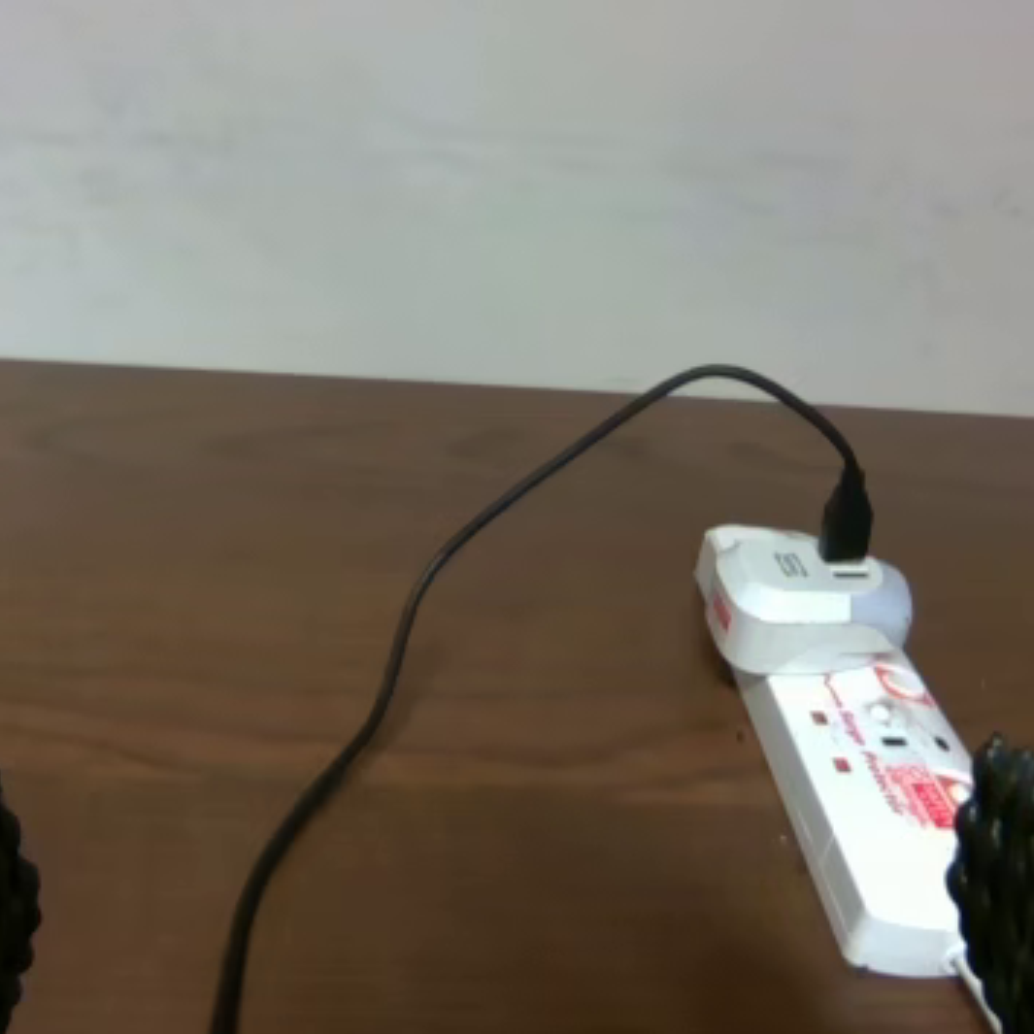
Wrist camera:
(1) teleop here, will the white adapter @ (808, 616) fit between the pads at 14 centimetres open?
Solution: Yep
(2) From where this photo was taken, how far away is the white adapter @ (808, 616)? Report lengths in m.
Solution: 0.331 metres.
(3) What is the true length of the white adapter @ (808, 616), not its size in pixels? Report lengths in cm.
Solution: I'd guess 15.5 centimetres.
